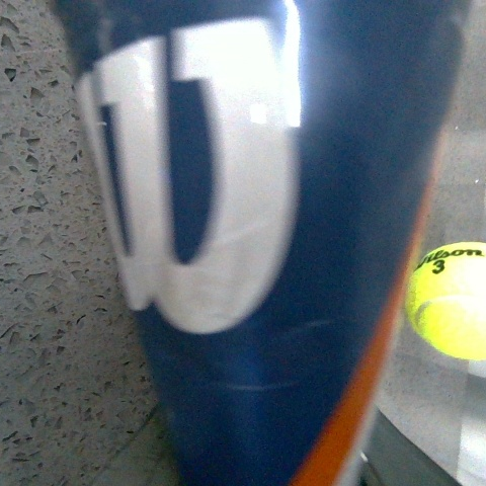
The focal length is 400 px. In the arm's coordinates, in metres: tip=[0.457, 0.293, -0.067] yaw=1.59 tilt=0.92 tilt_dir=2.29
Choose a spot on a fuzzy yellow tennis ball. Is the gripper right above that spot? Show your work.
Fuzzy yellow tennis ball: pixel (471, 300)
Spot straight below the gripper: (167, 322)
Error right in the image ≈ 0.170 m
Error up in the image ≈ -0.001 m
Image right, in the arm's axes = (cos(yaw), sin(yaw)) = (cos(1.59), sin(1.59)) = (-0.019, 1.000)
Image up, in the arm's axes = (-sin(yaw), cos(yaw)) = (-1.000, -0.019)
Move = error right × image right + error up × image up = 0.170 × (-0.019, 1.000) + (-0.001) × (-1.000, -0.019) = (-0.002, 0.170) m
Goal = tip + move = (0.457, 0.293) + (-0.002, 0.170) = (0.455, 0.463) m
Length of the move = √((-0.002)² + 0.170²) = 0.170 m
Lined up (within 0.02 m)? 0.170 ≥ 0.02, so no
